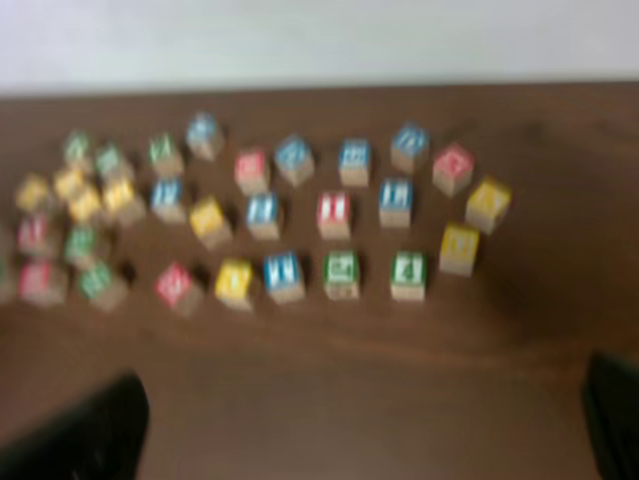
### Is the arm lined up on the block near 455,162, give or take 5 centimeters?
no

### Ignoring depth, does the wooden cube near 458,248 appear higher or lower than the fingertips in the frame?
higher

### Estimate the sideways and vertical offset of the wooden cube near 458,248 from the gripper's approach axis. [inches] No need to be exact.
4 inches to the right, 4 inches down

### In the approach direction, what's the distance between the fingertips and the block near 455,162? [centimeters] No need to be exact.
approx. 36 centimeters

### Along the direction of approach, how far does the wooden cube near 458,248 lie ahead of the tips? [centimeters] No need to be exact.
approx. 28 centimeters

